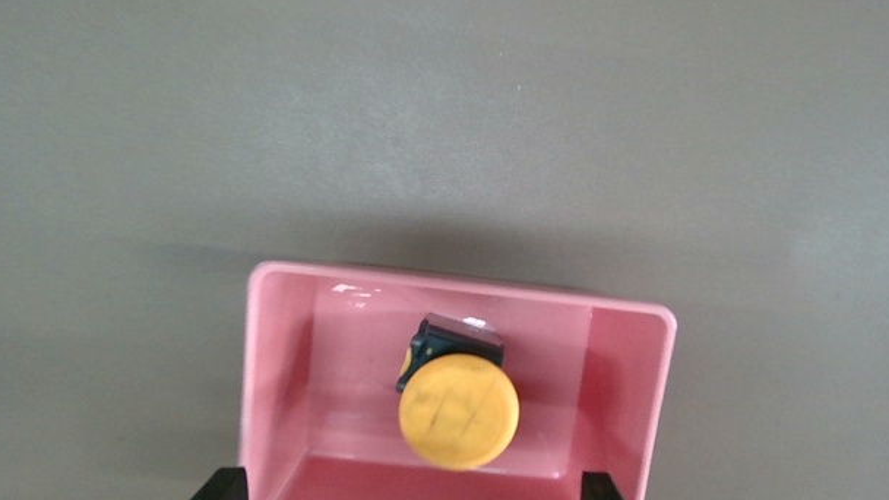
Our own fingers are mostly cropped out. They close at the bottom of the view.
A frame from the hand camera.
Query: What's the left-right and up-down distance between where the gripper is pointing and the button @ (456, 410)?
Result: Right: 11 mm, up: 16 mm
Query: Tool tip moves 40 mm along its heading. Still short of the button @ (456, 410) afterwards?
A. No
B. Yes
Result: A.
